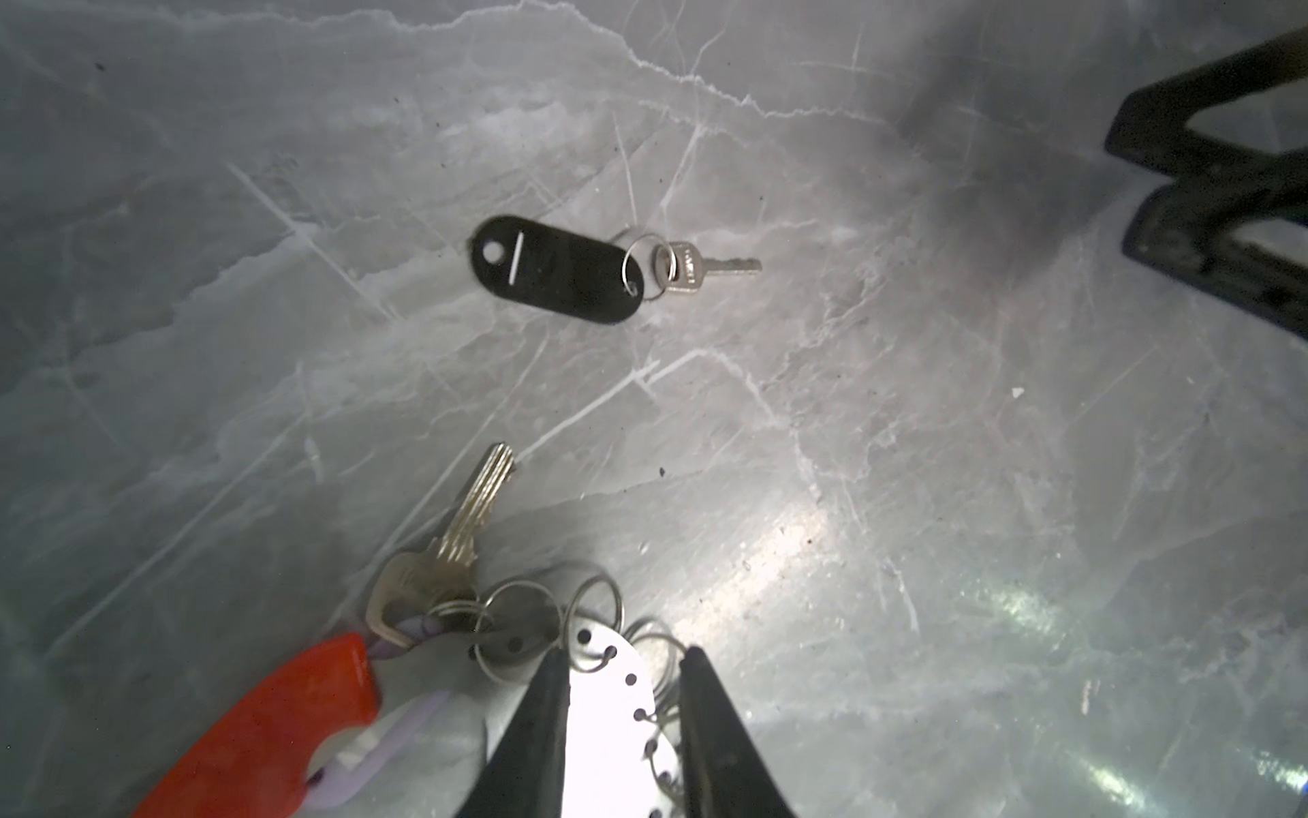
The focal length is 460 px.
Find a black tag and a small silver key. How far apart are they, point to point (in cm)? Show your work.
Black tag: at (547, 268), depth ≈ 12.9 cm
Small silver key: at (683, 274), depth ≈ 13.9 cm
Difference in the image plane ≈ 4.0 cm
Depth difference = 13.9 - 12.9 = 1.0 cm
Distance = sqrt(difference in the image plane^2 + depth difference^2) = sqrt(4.0^2 + 1.0^2) = 4.1 cm
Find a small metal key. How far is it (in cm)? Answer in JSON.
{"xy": [424, 577], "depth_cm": 12.0}
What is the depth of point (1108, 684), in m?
0.179
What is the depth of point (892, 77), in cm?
16.5
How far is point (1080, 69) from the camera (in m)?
0.189
